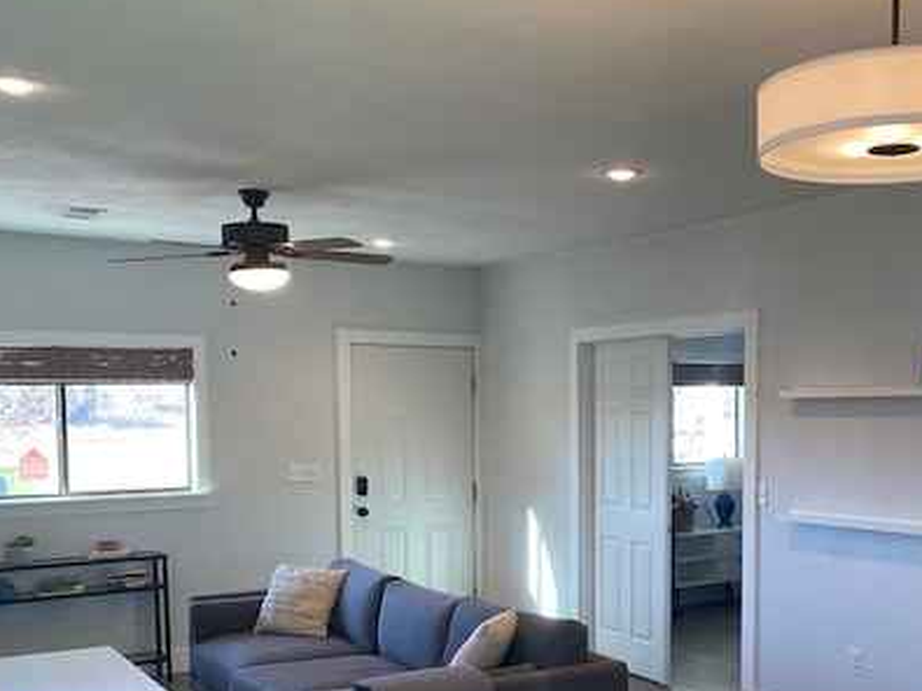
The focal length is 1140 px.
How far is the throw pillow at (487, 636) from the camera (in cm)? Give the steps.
Edges: (516, 610), (469, 669)
Actual size ≈ 27.7 cm
Size in pixels = √((516 − 469)² + (669 − 610)²) = 75 px
Depth = focal length × actual size ÷ size in pixels = 1140 × 27.7 ÷ 75 = 421.0 cm
